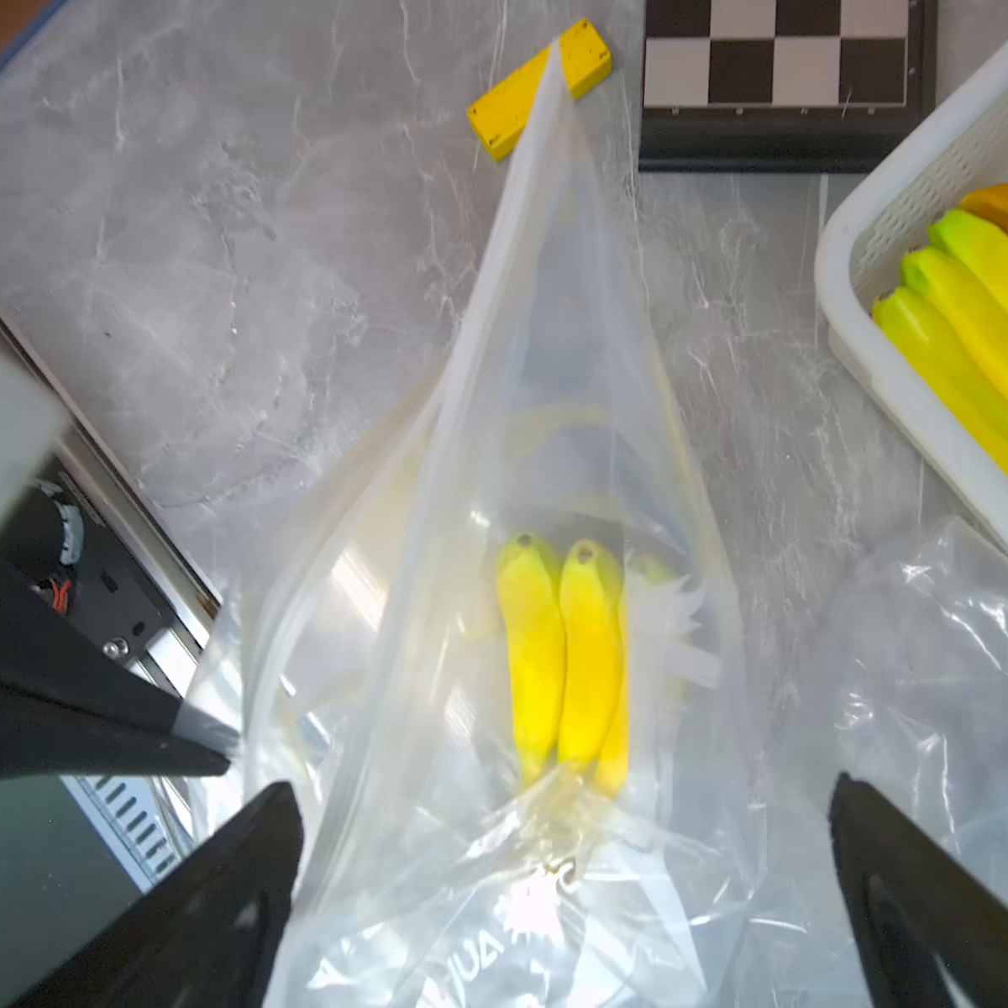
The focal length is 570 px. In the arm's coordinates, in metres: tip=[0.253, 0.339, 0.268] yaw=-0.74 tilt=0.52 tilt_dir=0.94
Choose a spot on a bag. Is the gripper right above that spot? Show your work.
Bag: at (958, 695)
Going straight down, the gripper lands at: (599, 605)
Error right in the picture ≈ 0.213 m
Error up in the picture ≈ -0.046 m
Picture right, in the arm's axes = (cos(yaw), sin(yaw)) = (cos(-0.74), sin(-0.74)) = (0.738, -0.674)
Picture up, in the arm's axes = (-sin(yaw), cos(yaw)) = (0.674, 0.738)
Move = error right × picture right + error up × picture up = 0.213 × (0.738, -0.674) + (-0.046) × (0.674, 0.738) = (0.126, -0.178) m
New position = tip + move = (0.253, 0.339) + (0.126, -0.178) = (0.379, 0.161) m
Distance to move = √(0.126² + (-0.178)²) = 0.218 m
Lined up (within 0.02 m)? 0.218 ≥ 0.02, so no
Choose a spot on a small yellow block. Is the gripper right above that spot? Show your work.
Small yellow block: at (498, 117)
Going straight down, the gripper lands at: (599, 605)
Error right in the picture ≈ -0.062 m
Error up in the picture ≈ 0.281 m
Picture right, in the arm's axes = (cos(yaw), sin(yaw)) = (cos(-0.74), sin(-0.74)) = (0.738, -0.674)
Picture up, in the arm's axes = (-sin(yaw), cos(yaw)) = (0.674, 0.738)
Move = error right × picture right + error up × picture up = -0.062 × (0.738, -0.674) + 0.281 × (0.674, 0.738) = (0.144, 0.249) m
New position = tip + move = (0.253, 0.339) + (0.144, 0.249) = (0.397, 0.588) m
Distance to move = √(0.144² + 0.249²) = 0.288 m
Lined up (within 0.02 m)? 0.288 ≥ 0.02, so no
